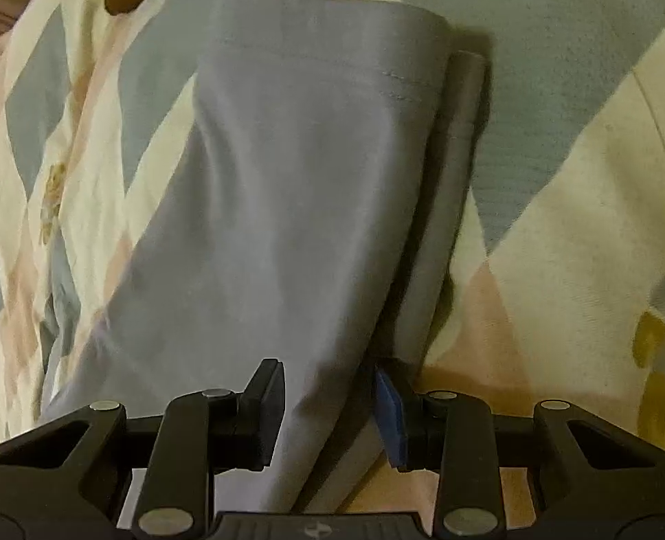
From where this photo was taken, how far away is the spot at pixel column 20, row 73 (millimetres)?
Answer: 502 millimetres
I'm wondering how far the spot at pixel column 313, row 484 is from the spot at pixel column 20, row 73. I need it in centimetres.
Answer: 59 centimetres
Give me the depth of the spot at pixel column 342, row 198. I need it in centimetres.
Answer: 14 centimetres
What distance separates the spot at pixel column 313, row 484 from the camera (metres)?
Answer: 0.15 metres
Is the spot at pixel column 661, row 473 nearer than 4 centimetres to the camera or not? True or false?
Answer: false
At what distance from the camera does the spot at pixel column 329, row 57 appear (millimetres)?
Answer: 142 millimetres
